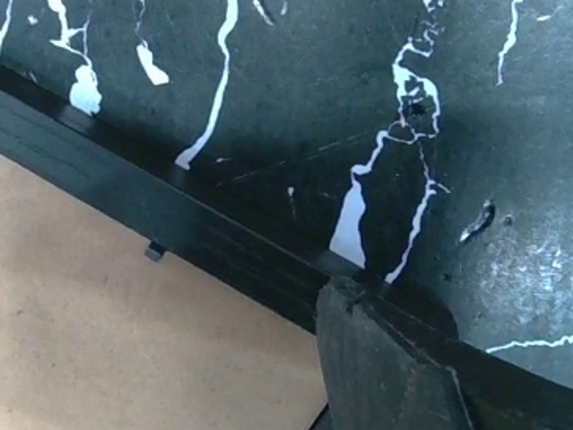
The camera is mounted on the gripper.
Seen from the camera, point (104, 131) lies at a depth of 0.166 metres.
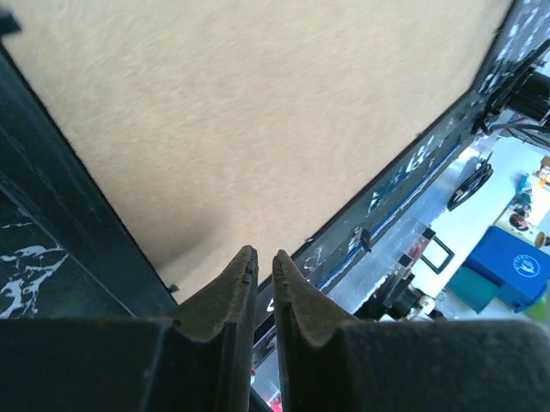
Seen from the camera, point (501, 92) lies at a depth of 0.531 metres.
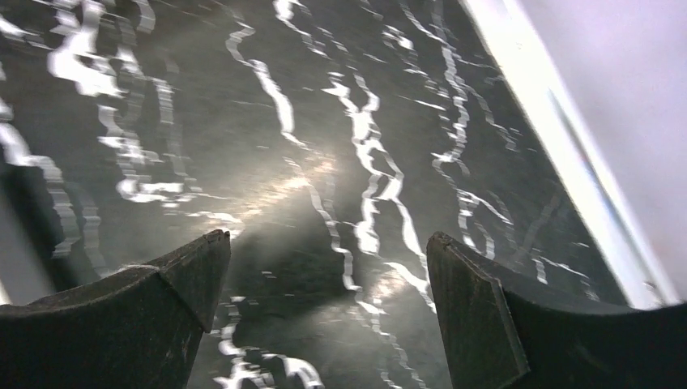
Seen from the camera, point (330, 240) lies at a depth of 0.218 metres.
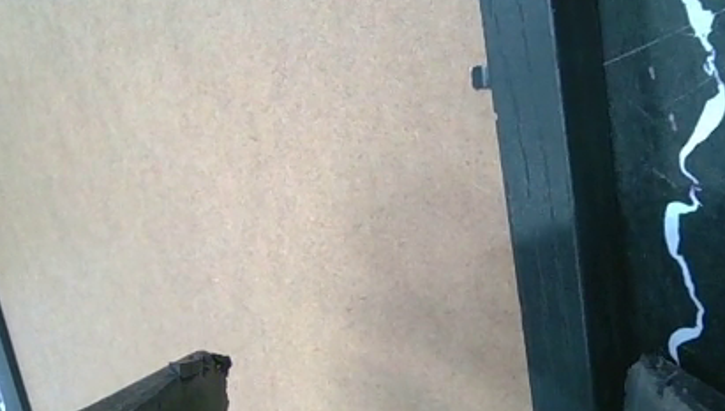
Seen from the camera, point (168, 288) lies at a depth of 0.272 metres.
